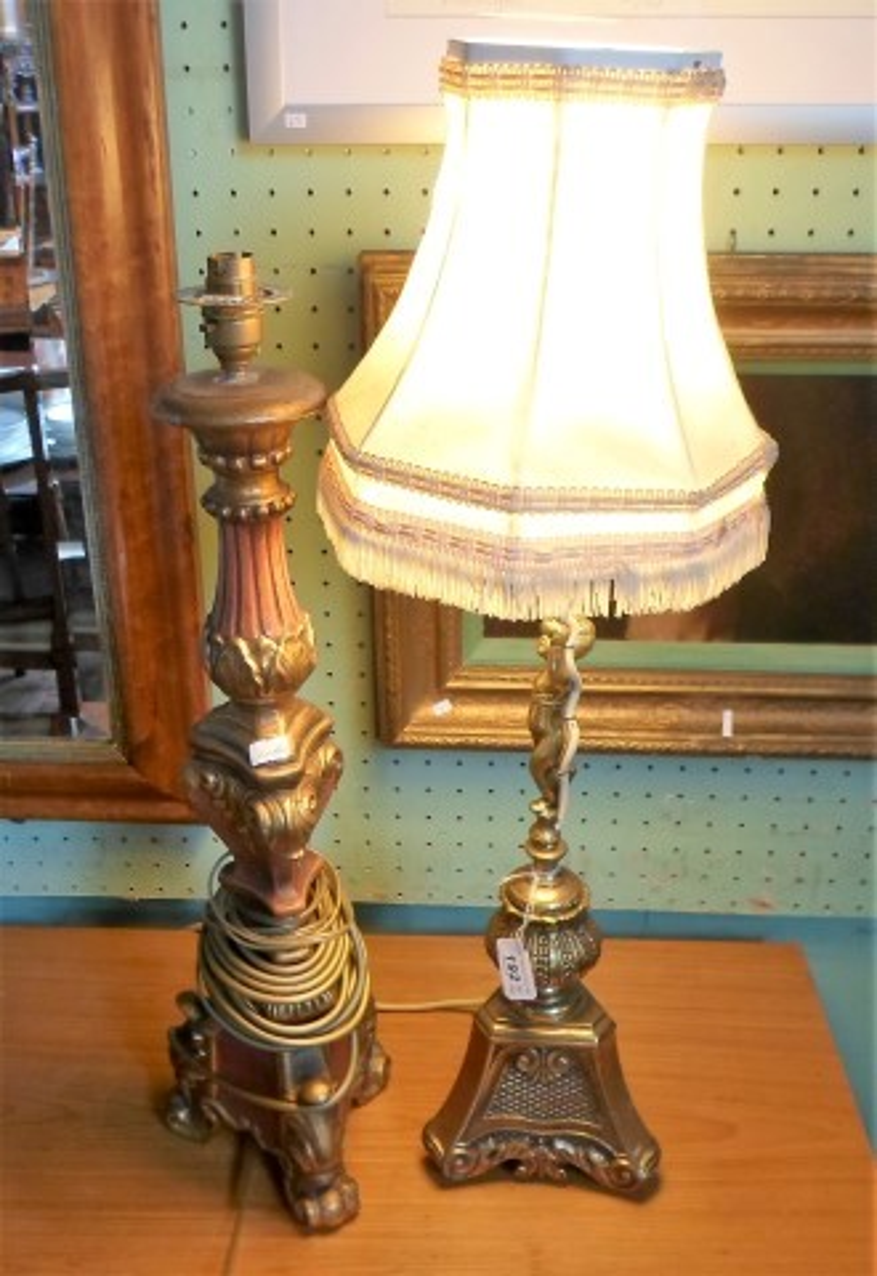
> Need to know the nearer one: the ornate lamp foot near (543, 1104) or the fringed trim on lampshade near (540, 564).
the fringed trim on lampshade
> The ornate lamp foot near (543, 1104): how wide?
0.5 feet
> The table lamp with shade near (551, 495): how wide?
0.9 feet
